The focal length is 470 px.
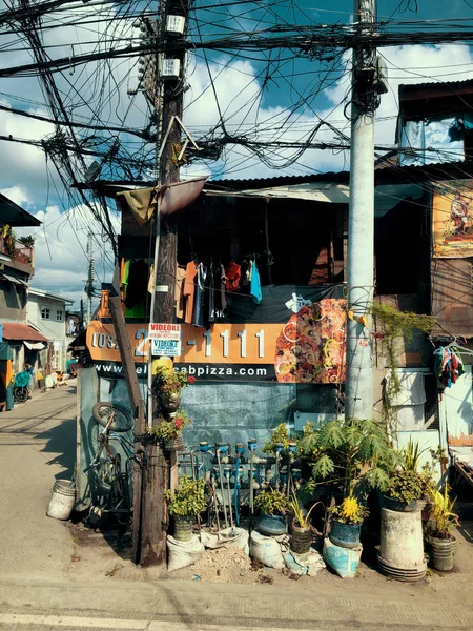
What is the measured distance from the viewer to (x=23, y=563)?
6926 mm

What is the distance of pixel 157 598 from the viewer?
6.05m

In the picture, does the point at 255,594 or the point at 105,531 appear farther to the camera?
the point at 105,531

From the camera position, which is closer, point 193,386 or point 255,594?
point 255,594

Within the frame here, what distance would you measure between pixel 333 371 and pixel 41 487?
686 centimetres

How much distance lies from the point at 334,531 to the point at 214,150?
296 inches

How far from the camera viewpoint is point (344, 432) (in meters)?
7.19

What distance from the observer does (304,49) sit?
26.3 feet

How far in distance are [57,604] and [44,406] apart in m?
20.3

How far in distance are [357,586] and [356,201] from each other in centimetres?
588

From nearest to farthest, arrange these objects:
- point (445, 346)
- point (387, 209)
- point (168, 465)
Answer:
point (168, 465)
point (445, 346)
point (387, 209)

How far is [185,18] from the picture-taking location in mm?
7738

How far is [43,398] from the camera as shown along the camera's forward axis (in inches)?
1117

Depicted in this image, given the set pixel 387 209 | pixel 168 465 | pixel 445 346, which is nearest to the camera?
pixel 168 465

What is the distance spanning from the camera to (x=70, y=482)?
9.06 m

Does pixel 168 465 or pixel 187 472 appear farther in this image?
pixel 187 472

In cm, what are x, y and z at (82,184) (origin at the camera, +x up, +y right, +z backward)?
(267, -314, -955)

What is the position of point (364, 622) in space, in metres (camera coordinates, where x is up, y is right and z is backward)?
(-3.66, 1.53, -5.60)

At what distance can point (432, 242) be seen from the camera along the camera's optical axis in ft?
30.6

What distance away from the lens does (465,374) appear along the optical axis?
926cm

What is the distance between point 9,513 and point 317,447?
584 centimetres

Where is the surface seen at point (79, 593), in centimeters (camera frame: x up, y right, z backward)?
(-366, -207, -616)

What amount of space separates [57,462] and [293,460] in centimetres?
767
